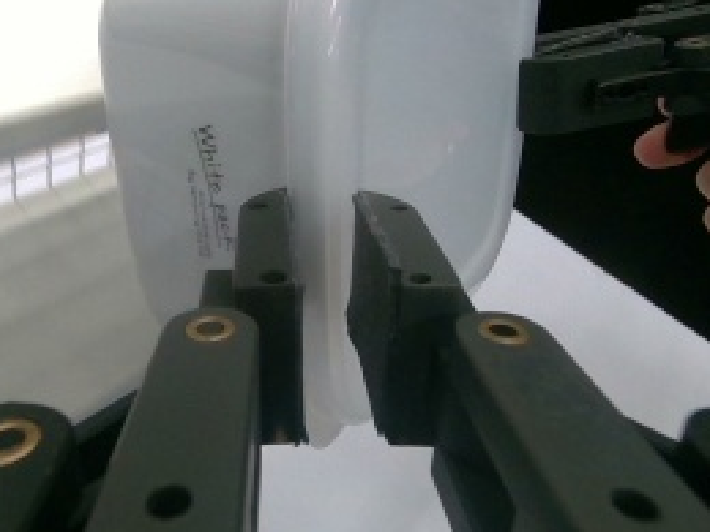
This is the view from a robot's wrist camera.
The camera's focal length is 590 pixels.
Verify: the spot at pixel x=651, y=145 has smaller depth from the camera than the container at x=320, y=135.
No.
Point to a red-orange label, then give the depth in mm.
I can't see the red-orange label here.
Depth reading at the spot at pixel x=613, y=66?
Estimated at 187 mm.
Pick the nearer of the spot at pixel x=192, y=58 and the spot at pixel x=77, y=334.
That would be the spot at pixel x=192, y=58.
